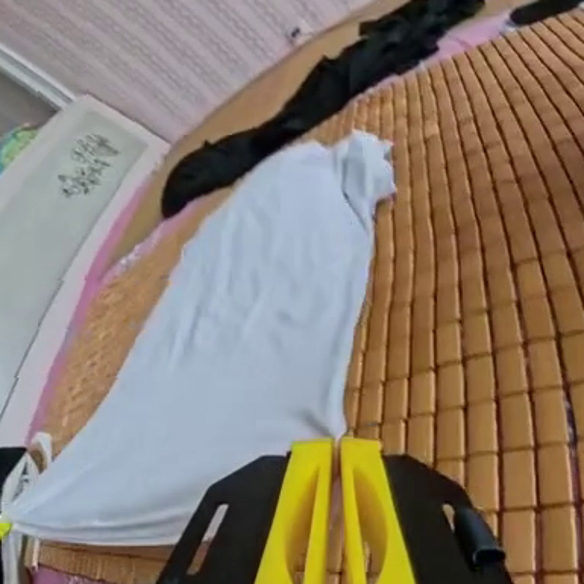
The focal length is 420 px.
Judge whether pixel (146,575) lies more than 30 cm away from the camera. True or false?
true
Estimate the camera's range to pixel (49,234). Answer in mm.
1546 mm
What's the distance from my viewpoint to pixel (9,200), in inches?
59.0 in
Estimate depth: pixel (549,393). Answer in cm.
24.9 cm
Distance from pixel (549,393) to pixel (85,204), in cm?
183.9 cm
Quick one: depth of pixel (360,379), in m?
0.379 m
